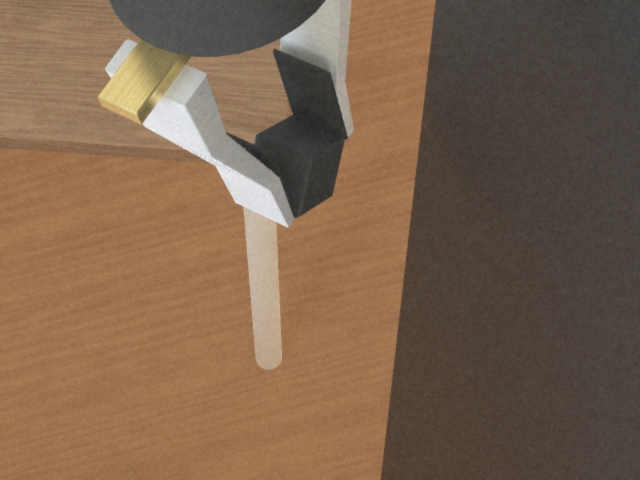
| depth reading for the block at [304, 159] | 0.550 meters |
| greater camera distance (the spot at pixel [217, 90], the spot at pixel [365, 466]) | the spot at pixel [365, 466] |
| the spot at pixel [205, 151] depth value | 0.478 meters |
